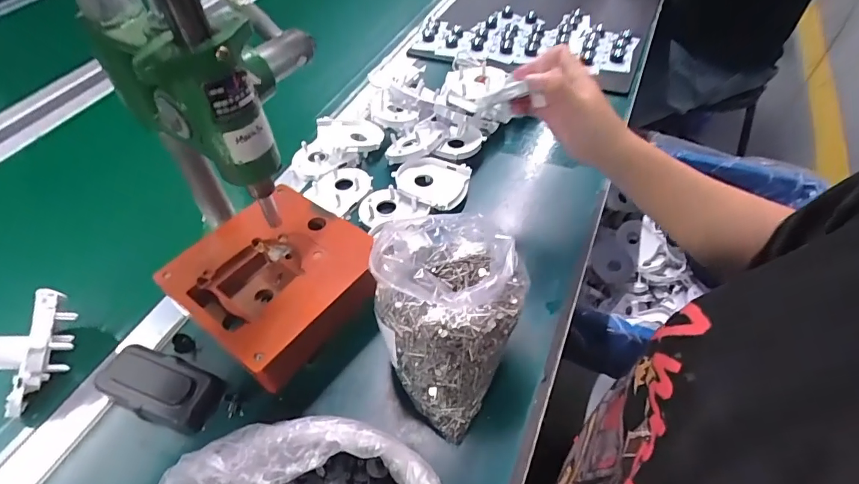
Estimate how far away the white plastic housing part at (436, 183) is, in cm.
55.0
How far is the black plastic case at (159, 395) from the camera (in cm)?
40.6
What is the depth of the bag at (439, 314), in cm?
38.1
